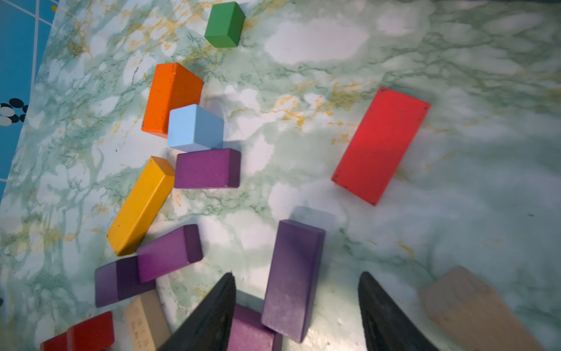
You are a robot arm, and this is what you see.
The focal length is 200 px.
**Question:** Which side of the fingers is the red block on, and how far over, in centimetres?
**Answer:** right by 5.1 centimeters

**Question:** How far must the end effector move forward until its tips are level with the red block, in centimetres?
**Answer:** roughly 4.5 centimeters

**Question:** how far ahead along the gripper direction is the purple bar
In centimetres, please.
**Answer:** roughly 2.0 centimeters

**Question:** in gripper frame, up/down to the red block, in centimetres?
**Answer:** up by 4.9 centimeters

